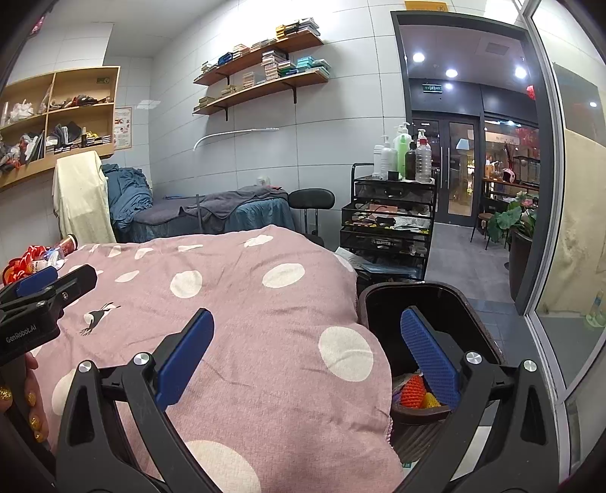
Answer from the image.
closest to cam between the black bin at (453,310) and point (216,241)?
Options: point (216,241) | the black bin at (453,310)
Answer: the black bin at (453,310)
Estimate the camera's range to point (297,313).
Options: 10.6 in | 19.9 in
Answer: 10.6 in
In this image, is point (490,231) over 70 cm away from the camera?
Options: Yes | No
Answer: Yes
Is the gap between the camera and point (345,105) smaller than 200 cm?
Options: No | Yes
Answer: Yes
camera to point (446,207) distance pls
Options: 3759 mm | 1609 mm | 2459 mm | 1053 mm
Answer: 3759 mm
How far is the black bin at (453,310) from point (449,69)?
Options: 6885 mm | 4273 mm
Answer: 4273 mm
